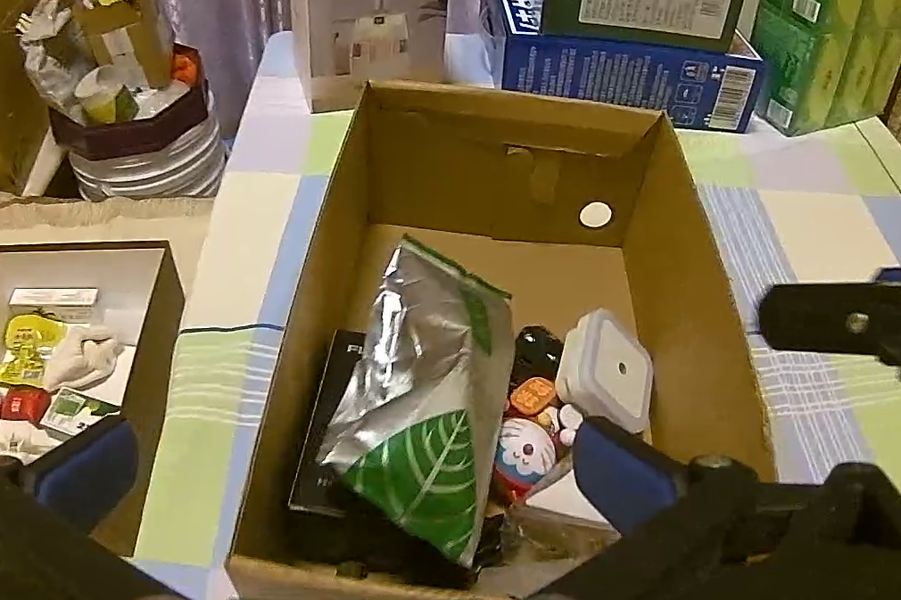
Viewed in portrait after a clockwise quarter-turn, does the small white container @ column 605, row 370 lie toward the bottom or top?
Answer:
Bottom.
If the small white container @ column 605, row 370 were pushed to the left in the image, would it end up nearer the photo's centre?
Answer:
Yes.
